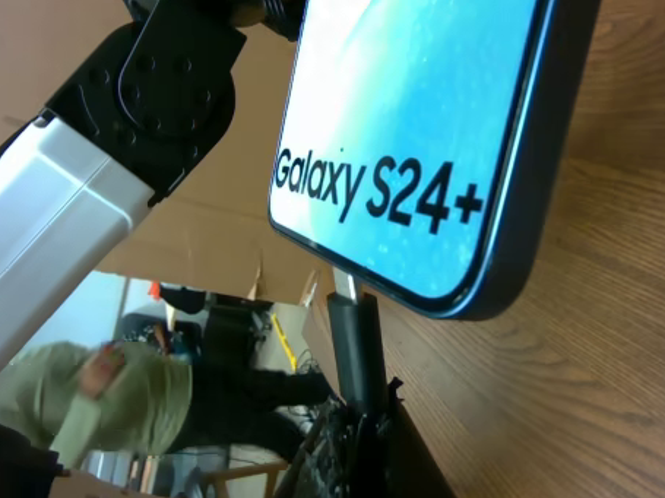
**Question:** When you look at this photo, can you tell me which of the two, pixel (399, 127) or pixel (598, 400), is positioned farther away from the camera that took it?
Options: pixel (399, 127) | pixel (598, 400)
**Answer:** pixel (598, 400)

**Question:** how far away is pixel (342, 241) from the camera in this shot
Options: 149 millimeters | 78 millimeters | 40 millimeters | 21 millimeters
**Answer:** 78 millimeters

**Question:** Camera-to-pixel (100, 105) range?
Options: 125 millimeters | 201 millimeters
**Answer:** 201 millimeters

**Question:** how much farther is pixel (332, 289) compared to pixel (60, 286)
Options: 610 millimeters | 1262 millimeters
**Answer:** 610 millimeters

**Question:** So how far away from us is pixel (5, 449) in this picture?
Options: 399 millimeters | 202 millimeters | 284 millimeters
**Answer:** 284 millimeters

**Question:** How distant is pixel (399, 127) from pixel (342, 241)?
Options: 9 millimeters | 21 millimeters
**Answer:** 21 millimeters

